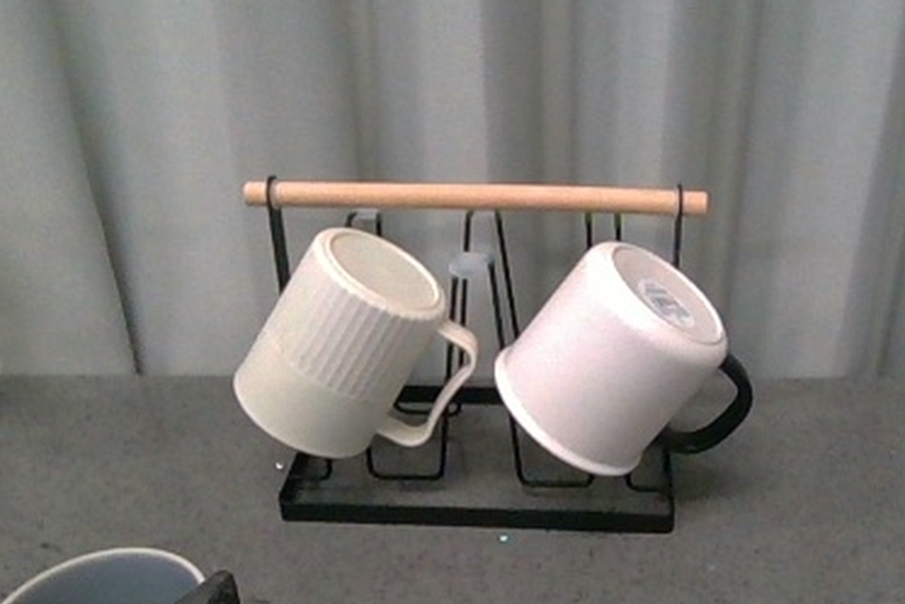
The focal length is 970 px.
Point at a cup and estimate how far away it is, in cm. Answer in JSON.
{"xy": [355, 321], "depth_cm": 46.8}
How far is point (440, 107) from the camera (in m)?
0.61
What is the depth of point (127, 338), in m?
0.71
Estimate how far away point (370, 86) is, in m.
0.62
